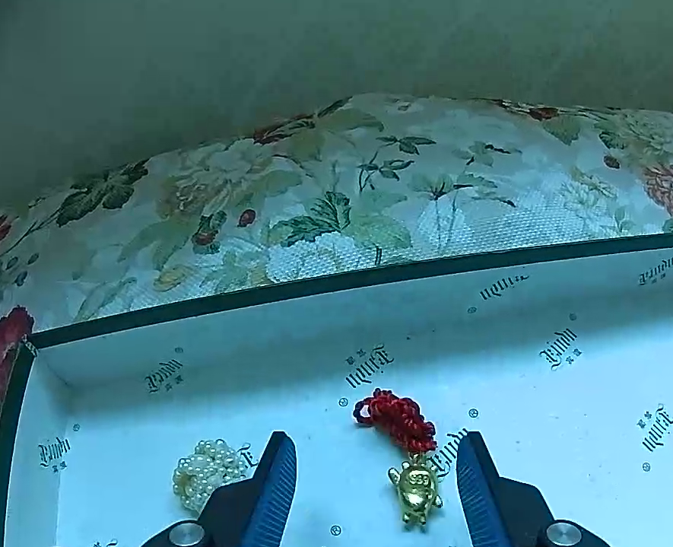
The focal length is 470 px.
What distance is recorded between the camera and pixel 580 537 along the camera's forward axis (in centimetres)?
6.6

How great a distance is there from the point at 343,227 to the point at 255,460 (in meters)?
0.113

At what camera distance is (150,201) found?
0.910ft

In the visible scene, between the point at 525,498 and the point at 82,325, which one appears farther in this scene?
the point at 82,325

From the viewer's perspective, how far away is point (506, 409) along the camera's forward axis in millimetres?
145

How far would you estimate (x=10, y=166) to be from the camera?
0.320 metres

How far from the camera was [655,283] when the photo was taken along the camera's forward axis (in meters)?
0.159

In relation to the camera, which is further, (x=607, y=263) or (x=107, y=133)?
(x=107, y=133)

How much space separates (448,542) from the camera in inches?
4.67

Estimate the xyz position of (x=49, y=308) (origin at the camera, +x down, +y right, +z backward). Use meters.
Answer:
(0.015, -0.162, -0.228)

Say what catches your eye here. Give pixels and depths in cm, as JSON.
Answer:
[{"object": "white-lined tray", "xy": [544, 294], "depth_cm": 15.9}, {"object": "gold pendant", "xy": [412, 462], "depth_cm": 13.4}, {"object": "floral cushion", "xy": [300, 204], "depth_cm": 23.0}]

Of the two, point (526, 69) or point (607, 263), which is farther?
point (526, 69)

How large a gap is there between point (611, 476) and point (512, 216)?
5.05 inches

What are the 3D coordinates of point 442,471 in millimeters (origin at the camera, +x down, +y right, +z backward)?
(61, 33, -134)

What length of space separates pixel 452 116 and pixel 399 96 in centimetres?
4.3

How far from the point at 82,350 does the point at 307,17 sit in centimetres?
27.2

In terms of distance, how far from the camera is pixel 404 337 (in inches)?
6.44

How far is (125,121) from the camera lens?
33.0 cm
